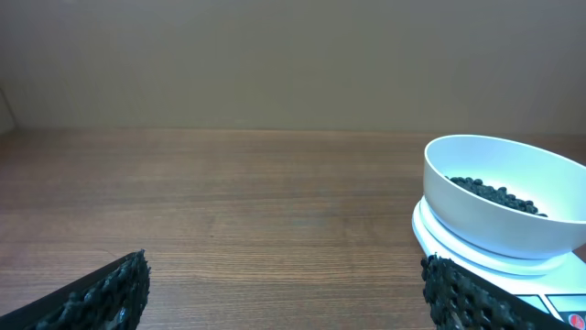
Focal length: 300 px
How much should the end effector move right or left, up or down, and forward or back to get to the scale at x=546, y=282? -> 23.5 cm right, 14.6 cm down and 12.8 cm forward
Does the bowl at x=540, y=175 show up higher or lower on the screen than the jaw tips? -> higher
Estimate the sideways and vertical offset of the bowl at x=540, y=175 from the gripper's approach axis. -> 28.5 cm right and 8.7 cm down
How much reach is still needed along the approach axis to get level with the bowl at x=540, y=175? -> approximately 23.0 cm
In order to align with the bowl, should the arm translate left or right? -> right
